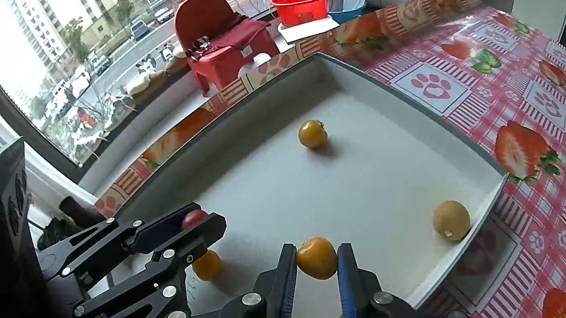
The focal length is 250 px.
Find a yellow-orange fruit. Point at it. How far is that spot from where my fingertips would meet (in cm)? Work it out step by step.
Where the fingertips would meet: pixel (317, 258), depth ≈ 12.9 cm
Yellow-orange fruit: pixel (316, 258), depth ≈ 10.9 cm
Forward = object depth - fingertip depth = 10.9 - 12.9 = -2.0 cm
Right of the fingertips ≈ -0.1 cm
Down from the fingertips ≈ -0.6 cm
Straight-line distance = sqrt(forward^2 + right^2 + down^2) = sqrt((-2.0)^2 + (-0.1)^2 + (-0.6)^2) = 2.1 cm
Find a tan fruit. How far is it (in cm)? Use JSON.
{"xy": [450, 220], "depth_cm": 14.3}
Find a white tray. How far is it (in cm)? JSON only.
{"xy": [361, 76], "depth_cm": 20.4}
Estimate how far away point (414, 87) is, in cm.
23.7
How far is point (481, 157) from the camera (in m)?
0.151
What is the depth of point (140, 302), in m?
0.079
